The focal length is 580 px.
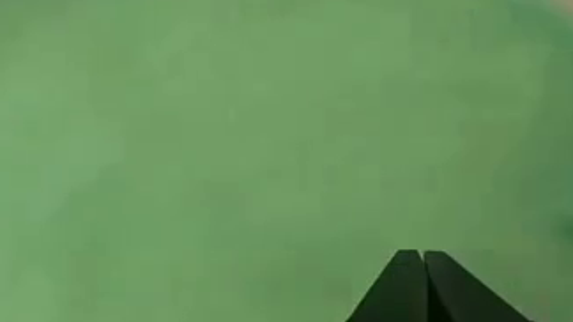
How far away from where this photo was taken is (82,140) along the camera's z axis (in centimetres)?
18.9

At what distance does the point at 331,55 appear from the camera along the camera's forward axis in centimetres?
16.0

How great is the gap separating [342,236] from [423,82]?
4.5 centimetres

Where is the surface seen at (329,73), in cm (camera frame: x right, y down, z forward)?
(1.2, -2.4, 15.9)

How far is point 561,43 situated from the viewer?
134mm

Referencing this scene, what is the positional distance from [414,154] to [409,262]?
0.05 m

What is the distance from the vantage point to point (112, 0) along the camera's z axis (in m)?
0.20

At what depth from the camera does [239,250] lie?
15.9cm

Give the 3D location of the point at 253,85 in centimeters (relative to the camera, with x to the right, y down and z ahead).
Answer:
(-0.9, -2.1, 16.8)

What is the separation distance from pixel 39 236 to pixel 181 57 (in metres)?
0.07

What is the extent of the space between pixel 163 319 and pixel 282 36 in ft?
0.28

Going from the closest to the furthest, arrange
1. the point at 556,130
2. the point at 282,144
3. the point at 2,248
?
the point at 556,130 → the point at 282,144 → the point at 2,248

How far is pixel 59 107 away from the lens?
0.641 ft

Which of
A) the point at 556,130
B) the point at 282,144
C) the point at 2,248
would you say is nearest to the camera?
the point at 556,130

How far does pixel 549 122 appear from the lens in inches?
5.20

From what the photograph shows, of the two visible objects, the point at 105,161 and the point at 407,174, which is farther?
the point at 105,161

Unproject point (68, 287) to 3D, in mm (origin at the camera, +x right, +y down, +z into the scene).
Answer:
(-63, 37, 180)

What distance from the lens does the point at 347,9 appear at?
16.1cm

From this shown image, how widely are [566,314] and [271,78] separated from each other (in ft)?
0.33

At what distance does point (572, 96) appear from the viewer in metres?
0.13

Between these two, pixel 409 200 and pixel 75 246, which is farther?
pixel 75 246

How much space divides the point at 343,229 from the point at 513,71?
0.06 meters

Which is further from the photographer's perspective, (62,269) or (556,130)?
(62,269)
